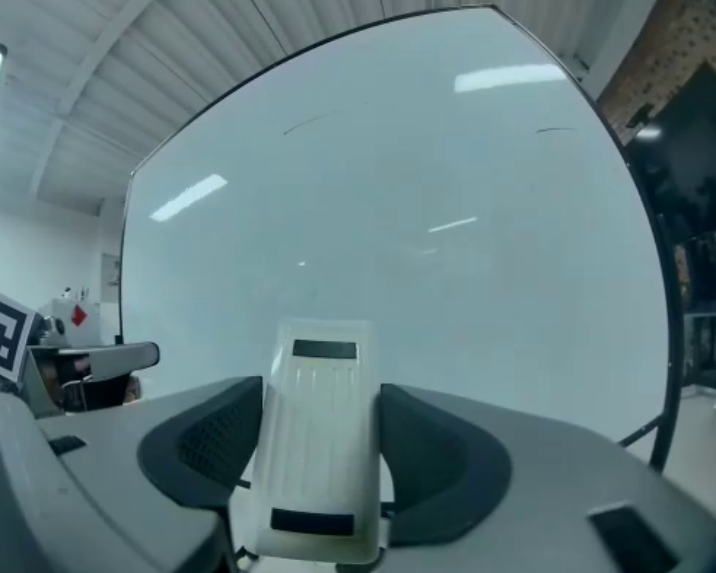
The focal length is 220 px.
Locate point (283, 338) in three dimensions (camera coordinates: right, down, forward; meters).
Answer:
(-0.035, 0.025, 0.098)

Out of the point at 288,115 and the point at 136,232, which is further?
the point at 136,232

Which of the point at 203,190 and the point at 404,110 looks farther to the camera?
the point at 203,190

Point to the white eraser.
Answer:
(317, 489)

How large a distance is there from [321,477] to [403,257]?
235 mm

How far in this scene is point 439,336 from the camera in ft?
0.826

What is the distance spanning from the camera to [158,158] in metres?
0.430

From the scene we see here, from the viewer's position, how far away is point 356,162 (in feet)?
0.947

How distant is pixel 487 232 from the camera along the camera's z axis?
24.6 centimetres

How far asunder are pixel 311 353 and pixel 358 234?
21.1 cm

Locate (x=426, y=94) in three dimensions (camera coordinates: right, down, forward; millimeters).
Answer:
(115, -293, 270)

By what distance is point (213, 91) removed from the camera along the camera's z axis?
40.99 inches

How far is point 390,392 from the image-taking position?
0.087 metres

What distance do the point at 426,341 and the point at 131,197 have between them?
883 mm

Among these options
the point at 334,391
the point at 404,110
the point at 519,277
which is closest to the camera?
the point at 334,391

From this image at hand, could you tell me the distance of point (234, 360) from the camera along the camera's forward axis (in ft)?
1.032

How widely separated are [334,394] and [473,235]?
0.796 ft

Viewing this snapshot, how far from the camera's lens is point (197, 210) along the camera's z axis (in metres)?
0.359
